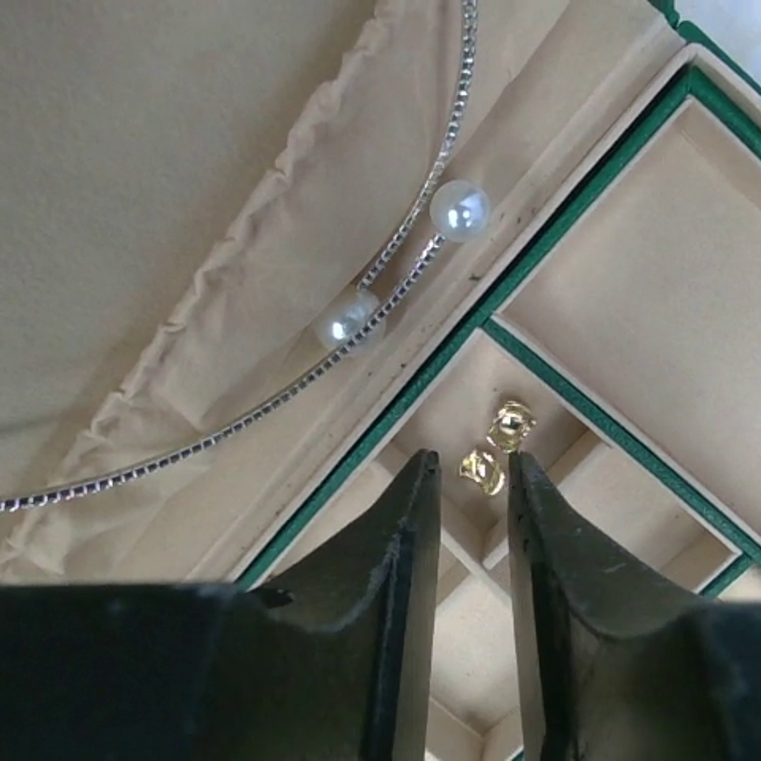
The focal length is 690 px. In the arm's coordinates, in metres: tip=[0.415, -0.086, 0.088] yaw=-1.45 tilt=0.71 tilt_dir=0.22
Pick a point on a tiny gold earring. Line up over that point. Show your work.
Tiny gold earring: at (482, 471)
Going straight down, the gripper lands at: (481, 438)
Offset right in the image ~ 0.001 m
Offset up in the image ~ -0.009 m
Image right, in the arm's axes = (cos(yaw), sin(yaw)) = (cos(-1.45), sin(-1.45)) = (0.121, -0.993)
Image up, in the arm's axes = (-sin(yaw), cos(yaw)) = (0.993, 0.121)
Move = offset right * image right + offset up * image up = 0.001 * (0.121, -0.993) + (-0.009) * (0.993, 0.121) = (-0.009, -0.002) m
Target = tip + move = (0.415, -0.086) + (-0.009, -0.002) = (0.406, -0.088) m
Distance to move = sqrt((-0.009)**2 + (-0.002)**2) = 0.009 m
Lined up already (within 0.02 m)? 0.009 < 0.02, so yes
